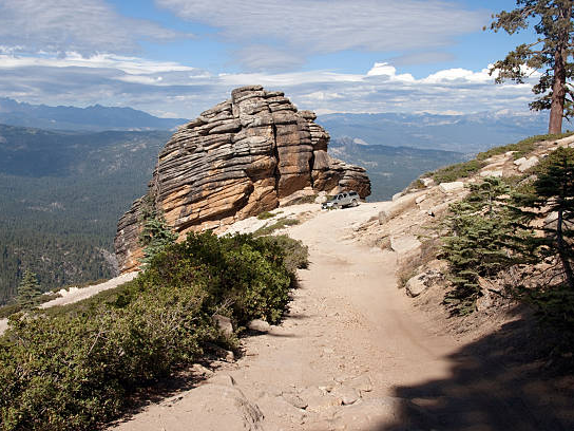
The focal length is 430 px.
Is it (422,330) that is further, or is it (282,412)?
(422,330)

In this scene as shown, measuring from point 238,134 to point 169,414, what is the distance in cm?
3877

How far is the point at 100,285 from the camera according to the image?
37.3 metres

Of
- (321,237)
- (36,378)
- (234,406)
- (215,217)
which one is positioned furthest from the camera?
(215,217)

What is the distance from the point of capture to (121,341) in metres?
6.33

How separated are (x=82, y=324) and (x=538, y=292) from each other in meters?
7.21

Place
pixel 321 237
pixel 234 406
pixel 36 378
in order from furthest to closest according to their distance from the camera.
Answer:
pixel 321 237
pixel 234 406
pixel 36 378

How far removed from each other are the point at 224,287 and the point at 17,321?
5207 millimetres

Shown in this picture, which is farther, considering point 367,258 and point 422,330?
point 367,258

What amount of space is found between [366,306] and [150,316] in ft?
29.6

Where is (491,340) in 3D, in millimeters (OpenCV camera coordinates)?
(4441, 2721, 9338)

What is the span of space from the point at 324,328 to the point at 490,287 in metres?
4.57

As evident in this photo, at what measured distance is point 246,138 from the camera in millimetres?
42592

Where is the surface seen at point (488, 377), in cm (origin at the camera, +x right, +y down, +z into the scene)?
(367, 296, 785)

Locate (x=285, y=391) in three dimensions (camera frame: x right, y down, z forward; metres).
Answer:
(-0.03, 3.12, 7.63)

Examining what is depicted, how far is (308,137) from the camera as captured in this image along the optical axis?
148ft

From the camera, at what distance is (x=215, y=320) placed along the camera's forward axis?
9.51 m

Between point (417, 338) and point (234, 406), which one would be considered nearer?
point (234, 406)

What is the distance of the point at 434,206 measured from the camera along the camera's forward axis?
24.9 m

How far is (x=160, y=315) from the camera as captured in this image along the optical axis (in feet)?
24.7

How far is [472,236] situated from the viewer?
11541mm

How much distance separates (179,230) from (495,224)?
33296 mm

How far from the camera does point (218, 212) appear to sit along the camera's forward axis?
41.2 meters
